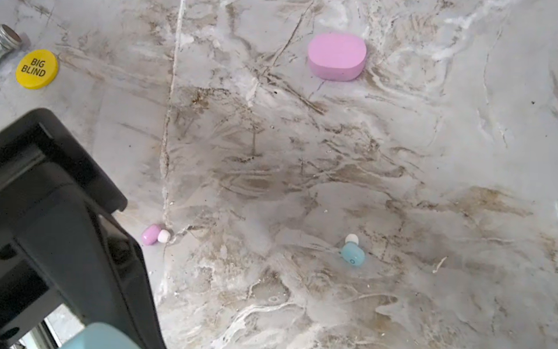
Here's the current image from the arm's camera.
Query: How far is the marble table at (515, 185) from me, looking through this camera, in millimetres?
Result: 360 millimetres
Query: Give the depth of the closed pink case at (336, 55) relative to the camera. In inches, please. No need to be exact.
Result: 16 inches
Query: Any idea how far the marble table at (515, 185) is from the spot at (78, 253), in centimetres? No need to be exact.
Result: 37 centimetres
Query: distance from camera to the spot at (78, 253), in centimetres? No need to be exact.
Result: 11 centimetres
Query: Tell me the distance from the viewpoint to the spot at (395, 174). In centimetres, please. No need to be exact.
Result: 38 centimetres
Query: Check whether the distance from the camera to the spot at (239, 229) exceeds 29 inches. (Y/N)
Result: N
